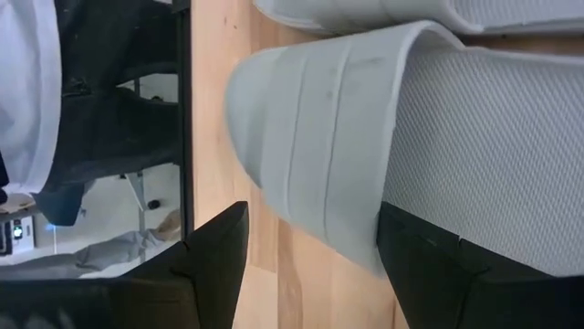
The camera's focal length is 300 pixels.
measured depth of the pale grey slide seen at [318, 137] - 13 cm
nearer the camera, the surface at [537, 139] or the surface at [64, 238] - The surface at [537, 139]
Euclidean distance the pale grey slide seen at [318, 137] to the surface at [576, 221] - 10 cm
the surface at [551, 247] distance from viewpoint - 12 cm
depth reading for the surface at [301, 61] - 13 cm
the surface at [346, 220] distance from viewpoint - 12 cm
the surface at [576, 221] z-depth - 11 cm
